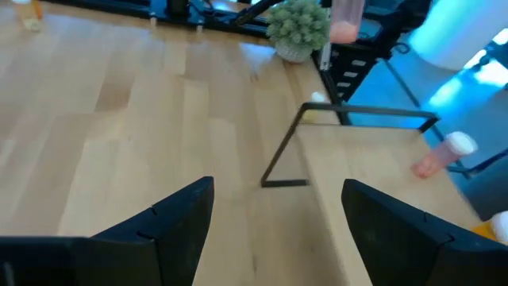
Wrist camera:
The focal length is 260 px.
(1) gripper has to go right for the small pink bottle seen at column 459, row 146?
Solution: yes
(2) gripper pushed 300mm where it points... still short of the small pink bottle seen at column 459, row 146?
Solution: no
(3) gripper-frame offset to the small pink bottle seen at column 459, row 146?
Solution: right 206mm, down 37mm and forward 159mm
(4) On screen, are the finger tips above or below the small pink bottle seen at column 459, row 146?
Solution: below
